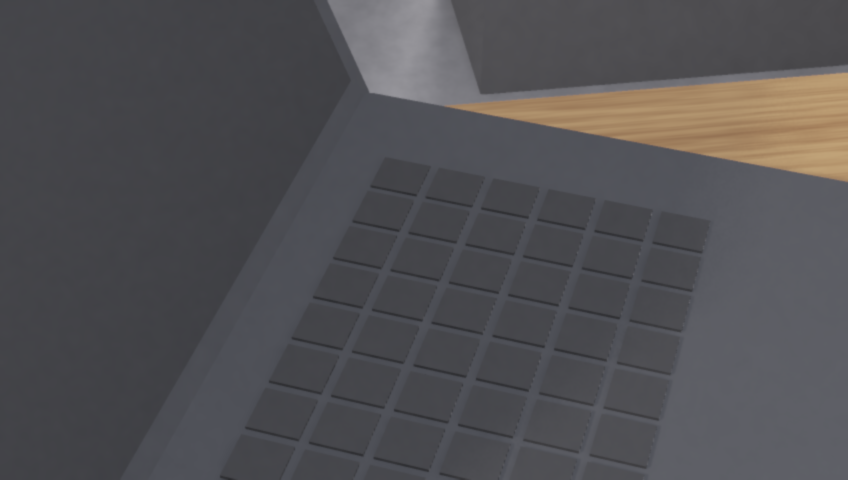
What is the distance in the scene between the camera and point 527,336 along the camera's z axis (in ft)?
1.617

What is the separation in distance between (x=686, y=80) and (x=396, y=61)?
0.384m

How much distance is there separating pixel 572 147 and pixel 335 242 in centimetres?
9.5

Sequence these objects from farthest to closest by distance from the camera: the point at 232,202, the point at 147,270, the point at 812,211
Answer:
the point at 812,211, the point at 232,202, the point at 147,270

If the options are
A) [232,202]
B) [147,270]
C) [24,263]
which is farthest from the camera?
[232,202]

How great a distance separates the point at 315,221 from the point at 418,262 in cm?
3.9

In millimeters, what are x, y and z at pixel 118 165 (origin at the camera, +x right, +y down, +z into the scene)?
(-84, -21, 453)

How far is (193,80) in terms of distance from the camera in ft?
1.610

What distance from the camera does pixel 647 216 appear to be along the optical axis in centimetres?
53.7

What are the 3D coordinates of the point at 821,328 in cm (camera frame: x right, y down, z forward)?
(12.0, 2.7, 49.9)

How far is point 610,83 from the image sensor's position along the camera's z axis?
215.1 cm

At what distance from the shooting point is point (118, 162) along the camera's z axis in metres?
0.453

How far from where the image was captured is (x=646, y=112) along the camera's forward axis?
1.976ft

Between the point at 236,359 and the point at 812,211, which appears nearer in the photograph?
the point at 236,359

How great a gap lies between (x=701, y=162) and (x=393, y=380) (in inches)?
5.83

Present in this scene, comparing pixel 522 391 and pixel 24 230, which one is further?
pixel 522 391

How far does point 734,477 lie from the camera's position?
45.3cm

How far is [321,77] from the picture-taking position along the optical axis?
22.06 inches

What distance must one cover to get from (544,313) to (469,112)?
0.349 feet

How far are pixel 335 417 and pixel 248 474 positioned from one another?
3.1 cm

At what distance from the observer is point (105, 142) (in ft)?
1.474

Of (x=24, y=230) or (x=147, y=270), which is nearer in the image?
(x=24, y=230)

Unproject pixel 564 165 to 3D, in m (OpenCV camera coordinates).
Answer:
(0.048, -0.025, 0.558)
